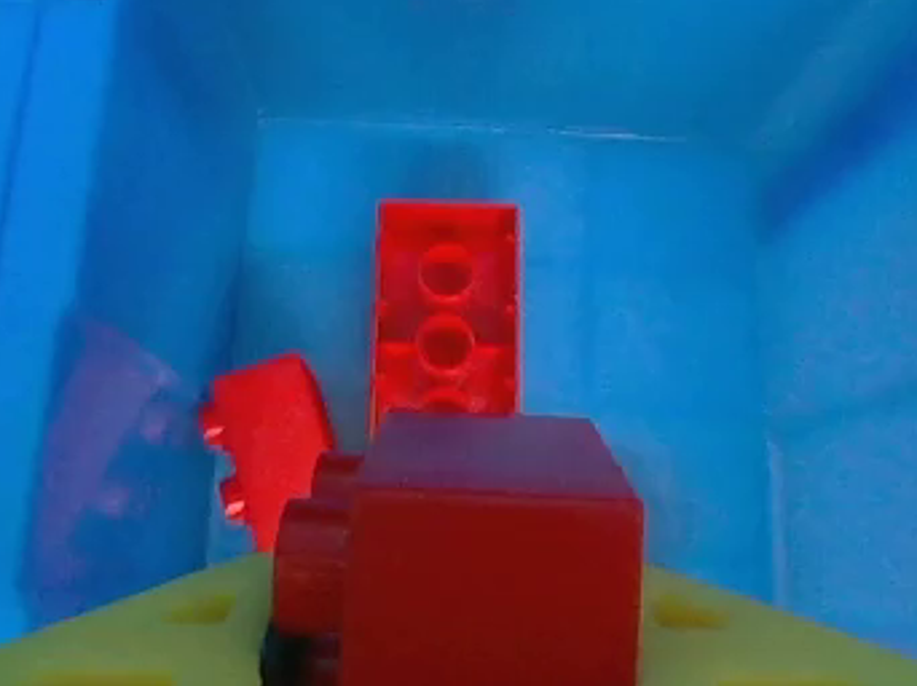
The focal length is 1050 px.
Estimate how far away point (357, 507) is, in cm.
6.6
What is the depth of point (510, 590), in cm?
6.5
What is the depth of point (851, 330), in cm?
20.0
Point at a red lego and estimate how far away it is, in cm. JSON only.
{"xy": [443, 357], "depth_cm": 22.5}
